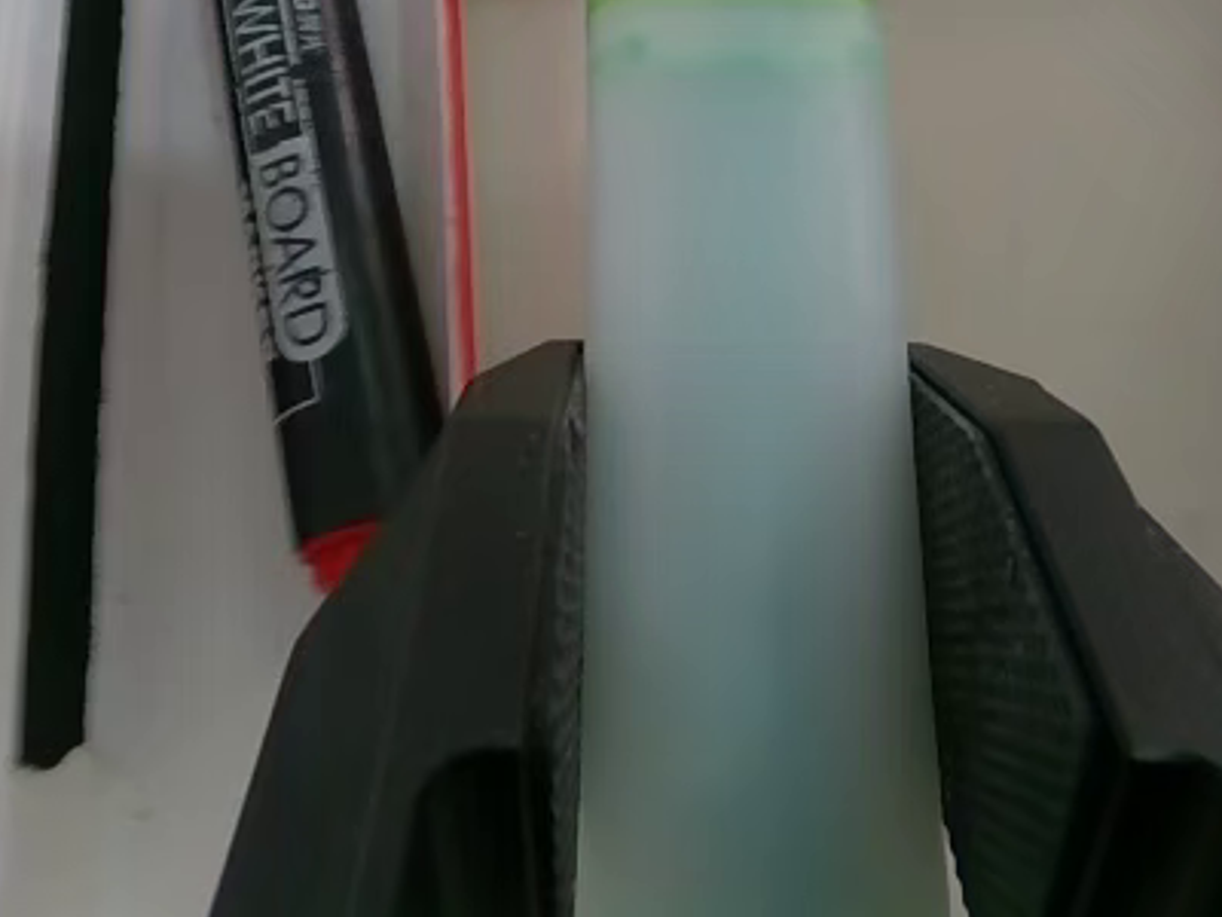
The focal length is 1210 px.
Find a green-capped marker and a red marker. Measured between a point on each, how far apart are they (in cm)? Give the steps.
Green-capped marker: pixel (740, 319), depth: about 8.6 cm
Red marker: pixel (294, 273), depth: about 12.8 cm
Gap in the image plane: about 4.4 cm
Depth gap = 12.8 - 8.6 = 4.2 cm
Distance = sqrt(gap in the image plane^2 + depth gap^2) = sqrt(4.4^2 + 4.2^2) = 6.1 cm
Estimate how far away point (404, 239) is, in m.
0.140
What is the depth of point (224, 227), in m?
0.149
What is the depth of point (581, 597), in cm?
8.2
